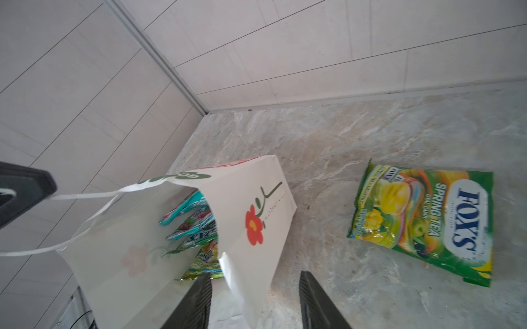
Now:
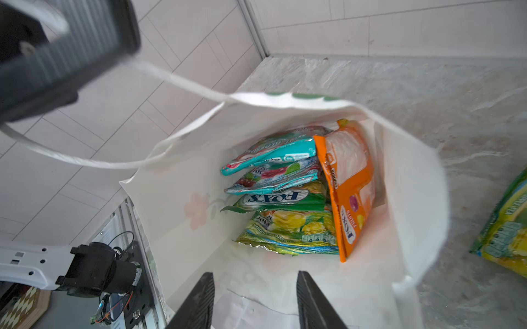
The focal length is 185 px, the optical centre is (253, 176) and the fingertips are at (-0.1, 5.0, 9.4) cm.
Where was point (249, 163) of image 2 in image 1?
[178, 211]
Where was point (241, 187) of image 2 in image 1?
[178, 232]
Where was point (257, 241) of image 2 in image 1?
[197, 274]
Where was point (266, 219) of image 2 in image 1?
[207, 254]
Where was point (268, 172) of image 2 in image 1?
[202, 214]
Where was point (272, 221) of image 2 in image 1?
[212, 254]
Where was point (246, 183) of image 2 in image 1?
[185, 227]
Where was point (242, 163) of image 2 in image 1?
[173, 212]
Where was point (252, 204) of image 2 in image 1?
[189, 243]
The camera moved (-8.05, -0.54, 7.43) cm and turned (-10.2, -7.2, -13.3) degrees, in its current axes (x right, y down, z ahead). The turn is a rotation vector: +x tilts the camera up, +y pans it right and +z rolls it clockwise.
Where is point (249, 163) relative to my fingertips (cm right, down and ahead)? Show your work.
Match in image 1: (178, 211)
Lens distortion: small
Corrected for the turn = (178, 211) rotated by (10.2, 7.2, 13.3) degrees = (202, 163)
Disparity in x = 202 - 249 = -47 px
Pixels from centre = 202 - 253 = -51 px
Depth = (focal length * move right - pixels from centre * move ahead) / disparity = (185 * (-8.05) - (-51) * 7.43) / (-47) = (-1489.25 - (-378.93)) / (-47) = -1110.32 / (-47) = 23.6 cm
Right of the camera = (x - centre x) * depth / focal length = (249 - 253) * 23.6 / 185 = -0.5 cm
Down from the camera = (y - centre y) * depth / focal length = (163 - 176) * 23.6 / 185 = -1.7 cm
Offset = (right, down, depth) - fingertips = (-0.5, -1.7, 23.6) - (-0.1, 5.0, 9.4) = (-0.4, -6.7, 14.2) cm
Would closing now pinch that exact spot? no
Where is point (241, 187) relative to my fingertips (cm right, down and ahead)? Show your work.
Match in image 1: (178, 232)
Lens distortion: small
Corrected for the turn = (178, 232) rotated by (10.2, 7.2, 13.3) degrees = (199, 182)
Disparity in x = 199 - 241 = -42 px
Pixels from centre = 199 - 253 = -54 px
Depth = (focal length * move right - pixels from centre * move ahead) / disparity = (185 * (-8.05) - (-54) * 7.43) / (-42) = (-1489.25 - (-401.22)) / (-42) = -1088.03 / (-42) = 25.9 cm
Right of the camera = (x - centre x) * depth / focal length = (241 - 253) * 25.9 / 185 = -1.7 cm
Down from the camera = (y - centre y) * depth / focal length = (187 - 176) * 25.9 / 185 = 1.5 cm
Offset = (right, down, depth) - fingertips = (-1.7, 1.5, 25.9) - (-0.1, 5.0, 9.4) = (-1.6, -3.5, 16.5) cm
Would closing now pinch that exact spot? no
